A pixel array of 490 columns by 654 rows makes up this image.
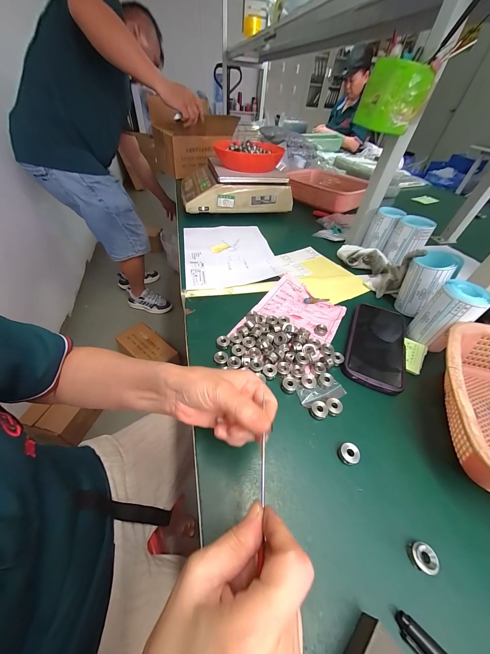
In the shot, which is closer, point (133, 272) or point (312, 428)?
point (312, 428)

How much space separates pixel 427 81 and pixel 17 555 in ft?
2.379

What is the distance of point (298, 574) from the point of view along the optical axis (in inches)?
4.43

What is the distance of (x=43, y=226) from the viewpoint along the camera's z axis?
1.393 meters

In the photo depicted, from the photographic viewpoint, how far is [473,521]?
21.8cm

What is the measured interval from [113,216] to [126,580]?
106.2 centimetres

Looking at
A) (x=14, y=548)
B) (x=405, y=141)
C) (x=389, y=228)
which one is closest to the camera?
(x=14, y=548)

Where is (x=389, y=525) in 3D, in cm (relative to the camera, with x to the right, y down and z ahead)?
(13.4, 18.5, 21.2)

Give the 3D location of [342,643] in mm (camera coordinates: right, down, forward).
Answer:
(71, 229, 165)

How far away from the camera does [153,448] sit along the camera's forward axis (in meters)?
0.454

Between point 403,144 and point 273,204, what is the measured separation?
33.4 centimetres

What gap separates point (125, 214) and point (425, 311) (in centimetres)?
106.5

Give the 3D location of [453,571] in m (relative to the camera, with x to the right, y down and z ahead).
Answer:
(0.176, 0.207, 0.193)

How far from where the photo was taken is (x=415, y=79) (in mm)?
345

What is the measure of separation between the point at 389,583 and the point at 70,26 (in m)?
1.231

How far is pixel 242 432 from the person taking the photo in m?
0.191

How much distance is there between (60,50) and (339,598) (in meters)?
1.255

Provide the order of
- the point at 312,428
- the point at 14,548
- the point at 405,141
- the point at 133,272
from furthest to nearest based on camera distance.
the point at 133,272
the point at 405,141
the point at 312,428
the point at 14,548

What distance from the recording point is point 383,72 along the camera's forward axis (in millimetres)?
369

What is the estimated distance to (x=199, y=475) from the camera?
0.228 metres

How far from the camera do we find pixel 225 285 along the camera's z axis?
44.7cm

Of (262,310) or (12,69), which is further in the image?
(12,69)
